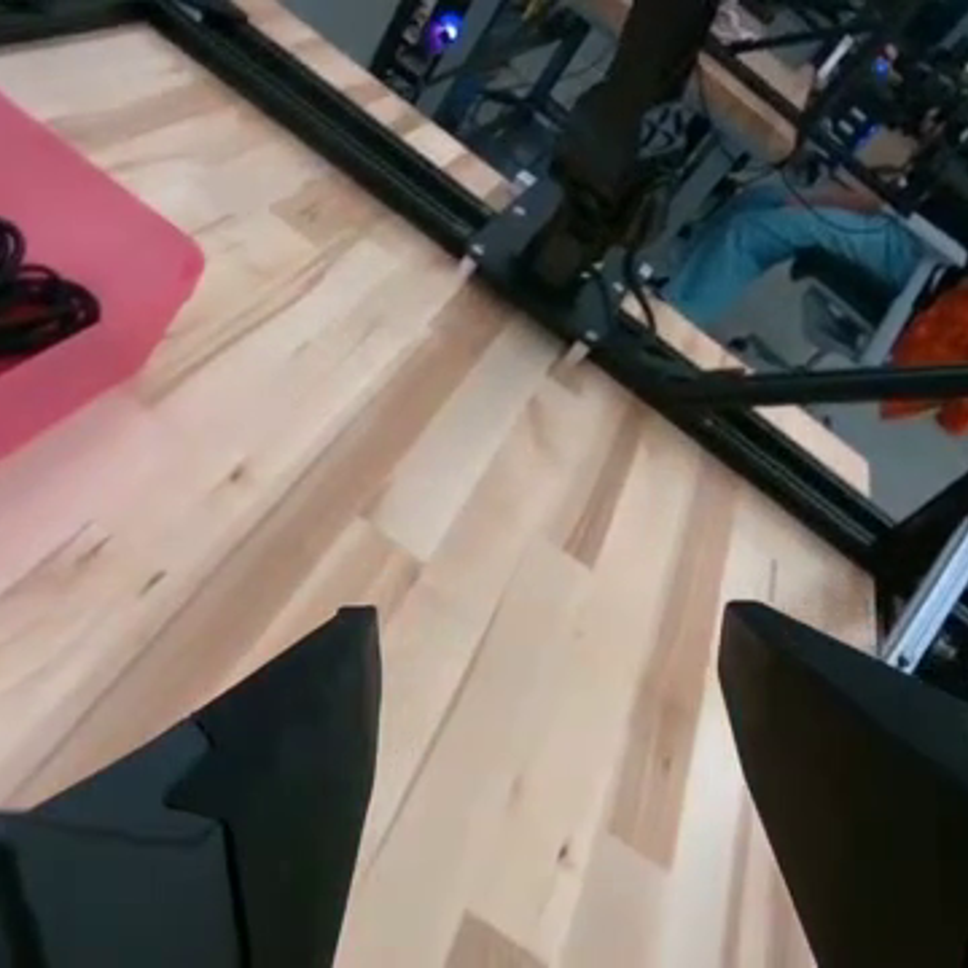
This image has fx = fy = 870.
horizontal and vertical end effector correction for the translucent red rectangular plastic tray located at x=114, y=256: Left: 18.5 cm / up: 1.9 cm.
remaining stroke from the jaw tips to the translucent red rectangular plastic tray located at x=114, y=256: 33.9 cm.
